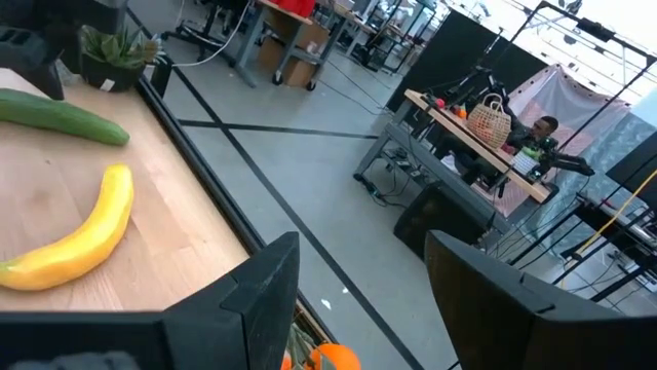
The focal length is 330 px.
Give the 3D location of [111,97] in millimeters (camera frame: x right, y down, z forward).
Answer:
(-358, -146, 536)

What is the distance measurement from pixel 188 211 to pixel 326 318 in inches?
49.34

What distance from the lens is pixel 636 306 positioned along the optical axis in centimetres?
313.4

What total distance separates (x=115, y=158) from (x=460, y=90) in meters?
2.929

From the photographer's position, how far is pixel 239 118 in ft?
8.314

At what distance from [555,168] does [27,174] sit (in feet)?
9.747

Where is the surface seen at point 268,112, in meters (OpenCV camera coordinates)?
(-0.538, -0.644, 2.885)

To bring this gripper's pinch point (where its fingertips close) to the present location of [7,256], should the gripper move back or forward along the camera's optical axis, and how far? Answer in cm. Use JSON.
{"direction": "forward", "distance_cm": 18.2}

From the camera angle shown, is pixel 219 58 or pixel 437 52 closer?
pixel 219 58

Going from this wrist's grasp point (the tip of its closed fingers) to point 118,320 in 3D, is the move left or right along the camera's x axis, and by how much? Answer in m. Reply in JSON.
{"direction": "left", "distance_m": 0.033}

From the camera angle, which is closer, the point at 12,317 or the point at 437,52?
the point at 12,317

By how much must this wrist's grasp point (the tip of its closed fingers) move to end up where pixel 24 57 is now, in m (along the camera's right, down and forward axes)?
(-0.276, -0.131, 0.175)

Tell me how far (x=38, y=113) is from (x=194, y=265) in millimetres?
268

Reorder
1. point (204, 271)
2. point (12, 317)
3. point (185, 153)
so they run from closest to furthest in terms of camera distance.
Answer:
point (12, 317) → point (204, 271) → point (185, 153)

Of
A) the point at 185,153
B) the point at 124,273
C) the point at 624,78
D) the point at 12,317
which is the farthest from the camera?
the point at 624,78

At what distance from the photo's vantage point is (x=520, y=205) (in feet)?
7.765

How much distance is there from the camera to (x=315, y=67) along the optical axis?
372.6 centimetres

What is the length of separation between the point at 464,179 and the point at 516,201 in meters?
0.439

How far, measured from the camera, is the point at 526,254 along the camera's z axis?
8.321 feet

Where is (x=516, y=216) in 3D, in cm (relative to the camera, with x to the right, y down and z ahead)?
(134.1, 21.4, 236.2)

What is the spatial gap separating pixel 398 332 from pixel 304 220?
2.664 feet

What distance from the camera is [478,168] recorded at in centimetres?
251.8

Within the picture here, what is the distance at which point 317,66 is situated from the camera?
3.721 metres

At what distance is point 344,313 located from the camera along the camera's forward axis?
161.5cm

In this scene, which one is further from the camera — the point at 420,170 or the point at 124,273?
the point at 420,170

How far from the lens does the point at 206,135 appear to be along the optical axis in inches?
84.01

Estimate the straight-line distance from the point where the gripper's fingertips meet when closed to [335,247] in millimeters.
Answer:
1898
